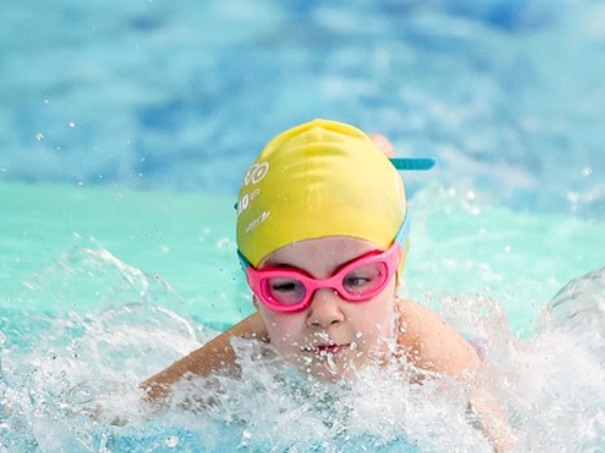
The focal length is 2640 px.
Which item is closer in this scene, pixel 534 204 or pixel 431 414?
pixel 431 414

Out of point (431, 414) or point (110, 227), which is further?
point (110, 227)

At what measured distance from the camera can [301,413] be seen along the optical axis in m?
5.54

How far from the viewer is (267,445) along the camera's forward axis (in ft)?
17.8

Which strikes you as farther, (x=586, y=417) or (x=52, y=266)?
(x=52, y=266)

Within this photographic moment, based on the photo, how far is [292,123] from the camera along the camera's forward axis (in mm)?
13604

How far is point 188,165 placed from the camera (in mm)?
13129

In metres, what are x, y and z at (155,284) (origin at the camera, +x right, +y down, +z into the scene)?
(-0.44, 0.17, 7.87)

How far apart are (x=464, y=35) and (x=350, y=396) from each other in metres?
9.23

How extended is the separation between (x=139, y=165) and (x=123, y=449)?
7.73 meters

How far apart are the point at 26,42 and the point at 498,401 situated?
8.97 m

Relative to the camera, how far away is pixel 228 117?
13764mm

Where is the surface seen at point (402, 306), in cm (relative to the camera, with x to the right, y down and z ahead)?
(23, 19, 616)

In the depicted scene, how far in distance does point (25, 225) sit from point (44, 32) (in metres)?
4.56

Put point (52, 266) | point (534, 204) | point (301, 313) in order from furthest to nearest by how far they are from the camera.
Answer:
1. point (534, 204)
2. point (52, 266)
3. point (301, 313)

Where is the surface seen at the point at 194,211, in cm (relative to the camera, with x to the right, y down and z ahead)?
(-46, -6, 1113)

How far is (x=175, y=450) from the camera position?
5.43 m

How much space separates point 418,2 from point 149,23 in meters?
1.55

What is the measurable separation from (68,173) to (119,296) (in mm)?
5151

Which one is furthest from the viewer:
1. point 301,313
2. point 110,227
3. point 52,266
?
point 110,227

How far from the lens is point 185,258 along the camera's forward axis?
938 cm

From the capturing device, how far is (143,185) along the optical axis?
1285 centimetres

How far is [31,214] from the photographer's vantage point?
415 inches
